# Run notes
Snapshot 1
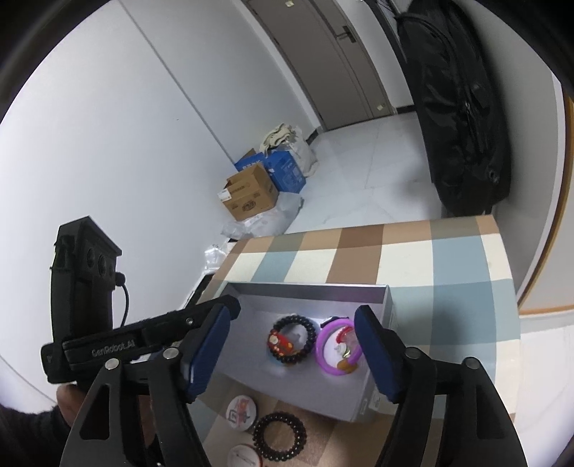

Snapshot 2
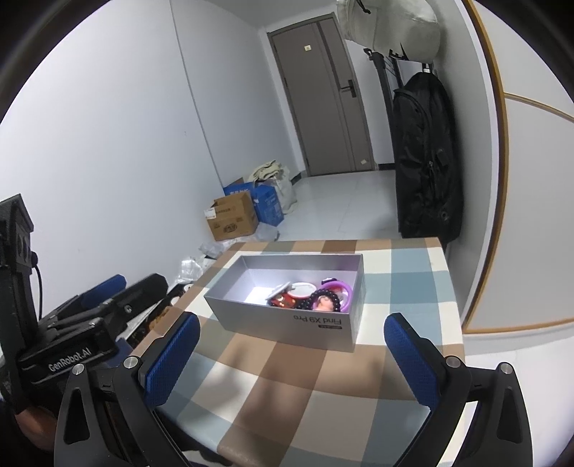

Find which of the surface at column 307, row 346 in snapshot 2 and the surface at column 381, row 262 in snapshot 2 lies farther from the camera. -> The surface at column 381, row 262 in snapshot 2
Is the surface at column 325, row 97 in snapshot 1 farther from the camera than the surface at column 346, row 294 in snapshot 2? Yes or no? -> Yes
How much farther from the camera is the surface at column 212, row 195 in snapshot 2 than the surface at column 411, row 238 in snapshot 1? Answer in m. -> 1.136 meters
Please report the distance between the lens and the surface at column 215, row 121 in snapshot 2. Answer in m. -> About 1.339 meters
